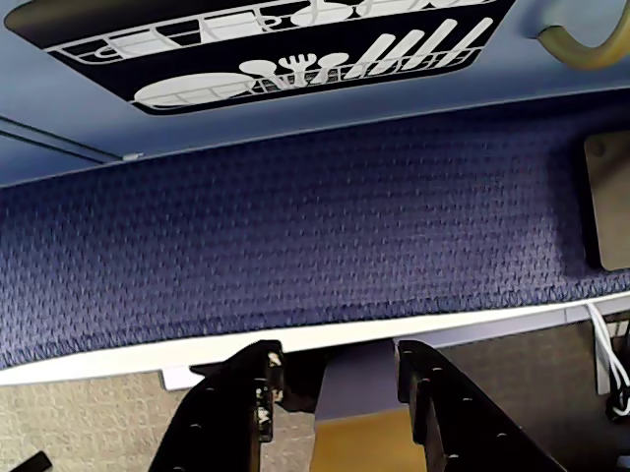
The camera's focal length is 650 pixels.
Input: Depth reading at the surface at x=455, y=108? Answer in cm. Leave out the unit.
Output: 30.4
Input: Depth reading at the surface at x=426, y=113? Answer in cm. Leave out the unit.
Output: 30.5
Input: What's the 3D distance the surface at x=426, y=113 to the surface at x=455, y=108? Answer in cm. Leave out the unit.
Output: 1.4
